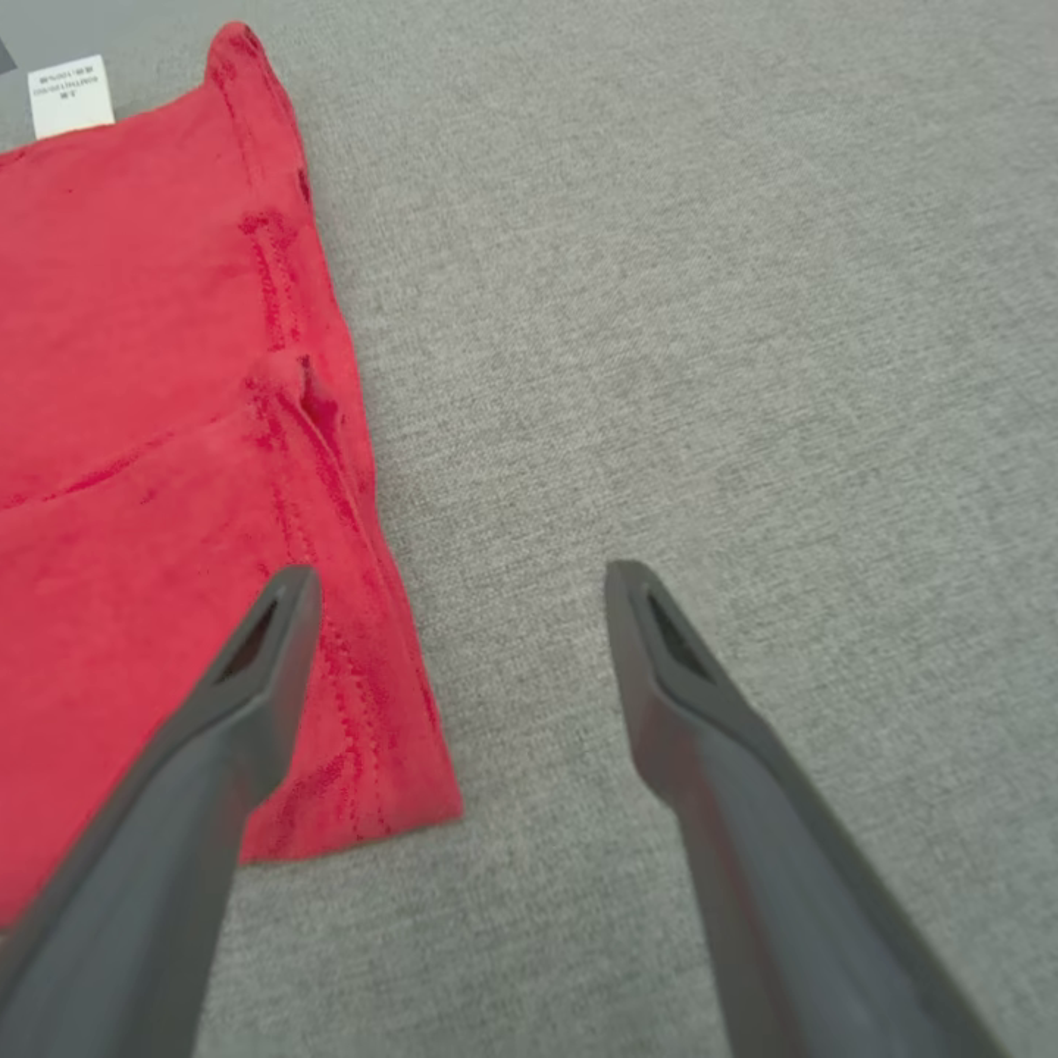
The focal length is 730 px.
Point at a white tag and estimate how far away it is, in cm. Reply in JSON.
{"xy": [71, 100], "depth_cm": 23.8}
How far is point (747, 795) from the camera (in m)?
0.069
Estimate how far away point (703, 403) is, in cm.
15.4
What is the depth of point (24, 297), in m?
0.196
